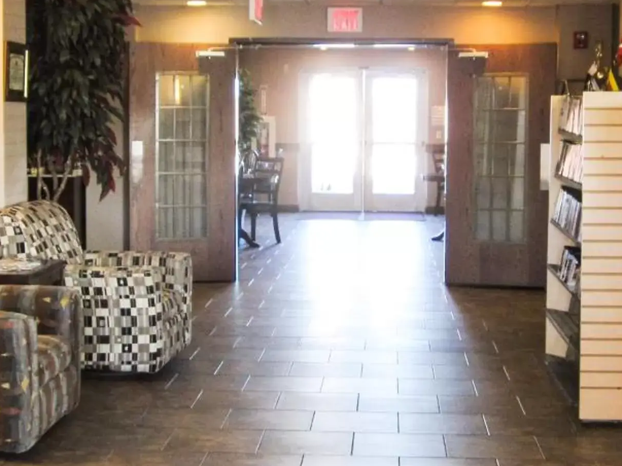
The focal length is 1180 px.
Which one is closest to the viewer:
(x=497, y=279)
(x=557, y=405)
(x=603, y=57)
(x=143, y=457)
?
(x=143, y=457)

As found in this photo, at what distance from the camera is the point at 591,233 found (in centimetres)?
540

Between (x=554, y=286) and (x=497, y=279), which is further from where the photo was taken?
(x=497, y=279)

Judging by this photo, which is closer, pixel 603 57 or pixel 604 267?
pixel 604 267

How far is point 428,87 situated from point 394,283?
6670 mm

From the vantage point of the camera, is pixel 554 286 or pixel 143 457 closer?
pixel 143 457

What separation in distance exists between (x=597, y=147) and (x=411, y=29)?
280 inches

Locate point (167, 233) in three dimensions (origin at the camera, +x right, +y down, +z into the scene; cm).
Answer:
(-126, 1, 1033)

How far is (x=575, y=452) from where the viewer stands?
5110 mm

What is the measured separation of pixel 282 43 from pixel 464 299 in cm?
300

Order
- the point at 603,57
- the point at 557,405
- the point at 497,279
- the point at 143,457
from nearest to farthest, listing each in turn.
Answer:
the point at 143,457
the point at 557,405
the point at 603,57
the point at 497,279

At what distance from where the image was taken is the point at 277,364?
22.4 feet

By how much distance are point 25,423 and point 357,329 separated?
3415 millimetres

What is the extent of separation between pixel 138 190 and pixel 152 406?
4.68 m

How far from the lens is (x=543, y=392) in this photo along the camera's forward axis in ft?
20.3

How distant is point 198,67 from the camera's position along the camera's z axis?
10119 mm

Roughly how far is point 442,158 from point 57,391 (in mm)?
11125

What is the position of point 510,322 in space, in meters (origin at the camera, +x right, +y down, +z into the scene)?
(1.38, 0.62, 8.25)

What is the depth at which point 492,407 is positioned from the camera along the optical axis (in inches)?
232

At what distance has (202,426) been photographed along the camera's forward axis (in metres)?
5.51

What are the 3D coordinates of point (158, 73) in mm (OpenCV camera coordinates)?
(-1310, -1378, 10157)

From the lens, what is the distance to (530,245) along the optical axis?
32.5 feet

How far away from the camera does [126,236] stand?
10.5 meters
